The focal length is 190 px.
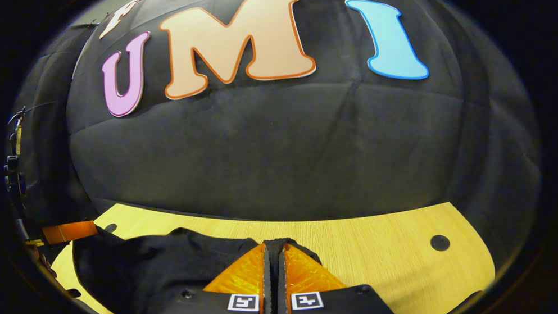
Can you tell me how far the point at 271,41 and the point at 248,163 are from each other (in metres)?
0.314

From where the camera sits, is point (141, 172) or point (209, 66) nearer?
point (209, 66)

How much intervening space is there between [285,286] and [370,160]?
37.1cm

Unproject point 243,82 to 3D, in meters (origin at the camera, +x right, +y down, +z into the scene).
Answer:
(-0.071, -0.180, 0.360)

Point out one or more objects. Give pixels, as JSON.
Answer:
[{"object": "garment", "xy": [150, 265]}]

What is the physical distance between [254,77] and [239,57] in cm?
6.6

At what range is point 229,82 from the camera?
36.3cm

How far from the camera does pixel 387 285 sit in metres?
0.179

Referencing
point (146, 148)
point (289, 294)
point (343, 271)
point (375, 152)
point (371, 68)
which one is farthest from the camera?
point (146, 148)

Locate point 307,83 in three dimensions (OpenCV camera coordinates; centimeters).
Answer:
(5.8, -17.0, 34.7)

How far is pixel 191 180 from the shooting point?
0.455m

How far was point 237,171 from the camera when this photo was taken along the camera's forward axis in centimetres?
42.9

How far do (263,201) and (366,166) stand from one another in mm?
266

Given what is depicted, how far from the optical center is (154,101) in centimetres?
39.2

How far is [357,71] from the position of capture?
12.65 inches

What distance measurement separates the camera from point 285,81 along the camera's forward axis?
1.150ft

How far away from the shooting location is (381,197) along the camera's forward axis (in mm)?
402

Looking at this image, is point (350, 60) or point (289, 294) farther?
point (350, 60)
